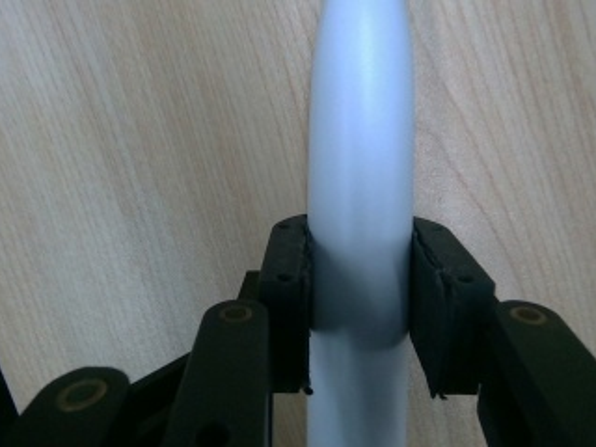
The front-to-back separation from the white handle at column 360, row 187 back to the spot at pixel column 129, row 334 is 1.4 inches.
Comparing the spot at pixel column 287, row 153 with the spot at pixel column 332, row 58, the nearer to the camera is the spot at pixel column 332, row 58.
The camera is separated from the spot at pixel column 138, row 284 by 4.6 inches.
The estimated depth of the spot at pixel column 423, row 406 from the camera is 4.4 inches.
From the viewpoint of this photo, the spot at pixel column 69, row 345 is 4.8 inches away.
